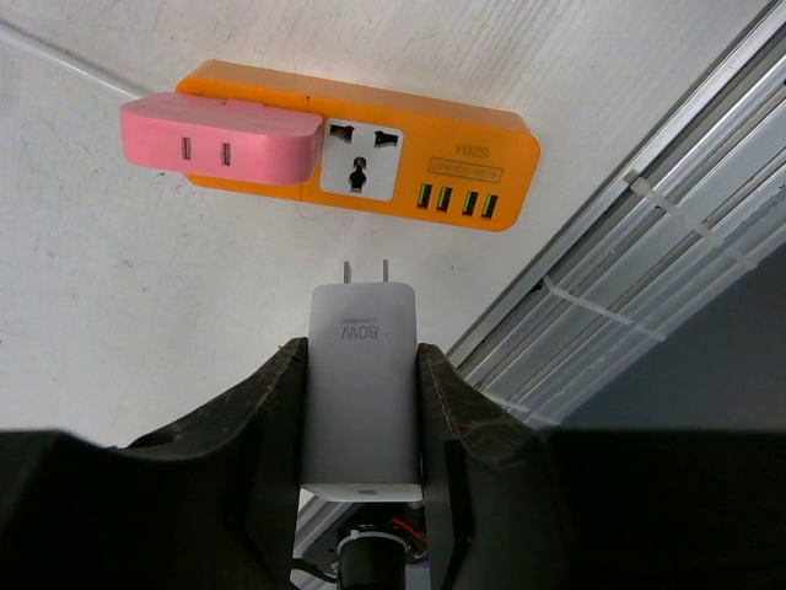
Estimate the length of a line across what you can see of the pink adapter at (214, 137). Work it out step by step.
Actual span ≈ 6.5 cm
Edges: (119, 124), (318, 151)
Span in the image = √((318 − 119)² + (151 − 124)²) = 201 px
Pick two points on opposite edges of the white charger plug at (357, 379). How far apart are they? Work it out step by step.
Actual span ≈ 6.1 cm
Edges: (356, 283), (360, 501)
Span in the image = √((360 − 356)² + (501 − 283)²) = 218 px
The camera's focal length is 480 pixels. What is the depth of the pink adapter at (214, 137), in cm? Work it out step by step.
Distance = focal length × actual span / span in the image = 480 × 6.5 / 201 = 15.5 cm
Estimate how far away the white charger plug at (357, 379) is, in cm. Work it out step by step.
Distance = focal length × actual span / span in the image = 480 × 6.1 / 218 = 13.4 cm
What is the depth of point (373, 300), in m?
0.137
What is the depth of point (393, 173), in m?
0.219
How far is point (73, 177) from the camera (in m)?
0.254
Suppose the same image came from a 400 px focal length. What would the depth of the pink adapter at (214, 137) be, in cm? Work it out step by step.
Distance = focal length × actual span / span in the image = 400 × 6.5 / 201 = 12.9 cm
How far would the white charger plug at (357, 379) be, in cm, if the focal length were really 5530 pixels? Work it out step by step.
Distance = focal length × actual span / span in the image = 5530 × 6.1 / 218 = 154.7 cm
